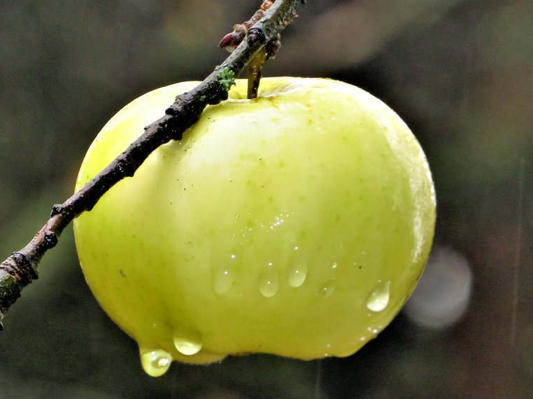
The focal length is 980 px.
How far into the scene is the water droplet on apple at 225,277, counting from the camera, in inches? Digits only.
7.7
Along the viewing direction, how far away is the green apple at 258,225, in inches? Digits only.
7.6
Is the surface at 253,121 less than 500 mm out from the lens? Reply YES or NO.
YES
